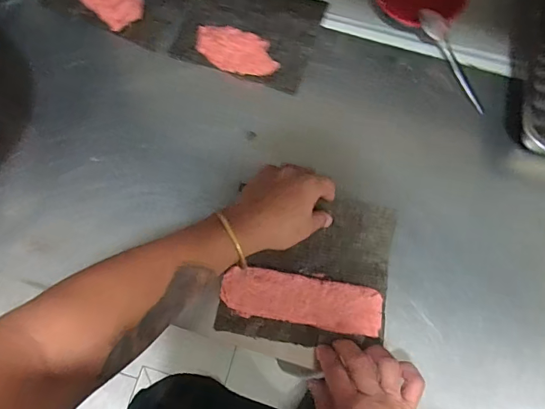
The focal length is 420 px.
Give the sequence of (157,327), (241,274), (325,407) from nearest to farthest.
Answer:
(157,327) → (325,407) → (241,274)

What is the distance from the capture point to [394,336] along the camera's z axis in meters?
1.36

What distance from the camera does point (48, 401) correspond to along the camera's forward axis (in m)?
0.26

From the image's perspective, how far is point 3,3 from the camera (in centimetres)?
59.9

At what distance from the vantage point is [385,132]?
66.6cm

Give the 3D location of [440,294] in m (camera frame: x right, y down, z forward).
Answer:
(0.521, 0.278, 1.321)

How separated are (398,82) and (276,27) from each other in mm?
202

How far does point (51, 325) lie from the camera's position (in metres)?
0.28

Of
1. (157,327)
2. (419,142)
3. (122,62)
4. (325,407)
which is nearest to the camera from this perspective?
(157,327)

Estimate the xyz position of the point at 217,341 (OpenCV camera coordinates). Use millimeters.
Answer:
(-166, 412, 1244)

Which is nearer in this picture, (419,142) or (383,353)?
(383,353)

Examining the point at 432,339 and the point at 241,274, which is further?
the point at 432,339

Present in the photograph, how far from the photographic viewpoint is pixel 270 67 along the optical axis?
0.61m

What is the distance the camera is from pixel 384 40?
63.0 centimetres

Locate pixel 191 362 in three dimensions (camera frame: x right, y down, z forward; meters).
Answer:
(-0.241, 0.468, 1.225)

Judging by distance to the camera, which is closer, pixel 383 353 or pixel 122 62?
pixel 383 353

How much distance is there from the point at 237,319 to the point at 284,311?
59mm

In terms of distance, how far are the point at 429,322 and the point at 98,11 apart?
122.0cm

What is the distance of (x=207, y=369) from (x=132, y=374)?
21.6cm

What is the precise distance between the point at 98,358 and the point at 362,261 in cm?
33.7

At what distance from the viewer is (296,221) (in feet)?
1.49

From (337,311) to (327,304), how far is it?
13 mm

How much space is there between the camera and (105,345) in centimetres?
30.2
